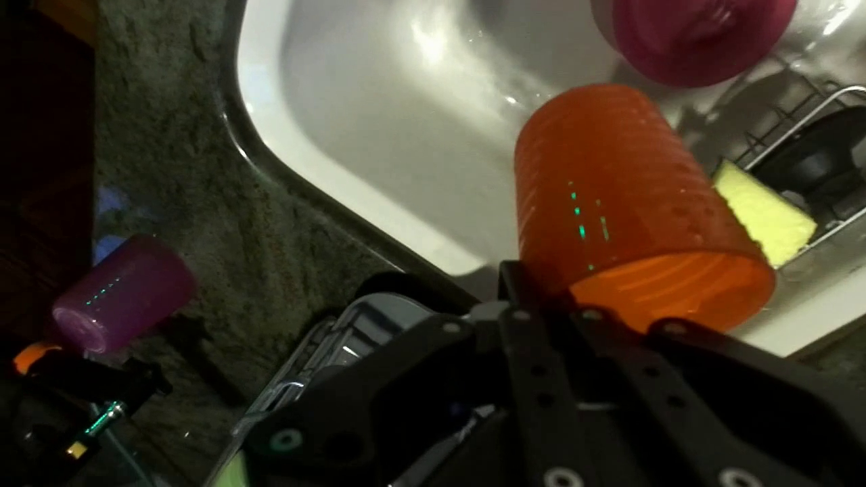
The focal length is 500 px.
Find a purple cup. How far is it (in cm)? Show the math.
Location: (137, 286)
Opposite edges: (96, 265), (148, 328)
Size in the image = √((148 - 96)² + (328 - 265)²) = 82 px
True size ≈ 6.5 cm
Depth = focal length · true size / size in the image = 500 · 6.5 / 82 = 39.6 cm
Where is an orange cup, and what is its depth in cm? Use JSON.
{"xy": [636, 242], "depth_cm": 13.0}
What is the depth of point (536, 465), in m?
0.071
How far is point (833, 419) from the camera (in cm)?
9.1
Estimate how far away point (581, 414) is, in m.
0.095
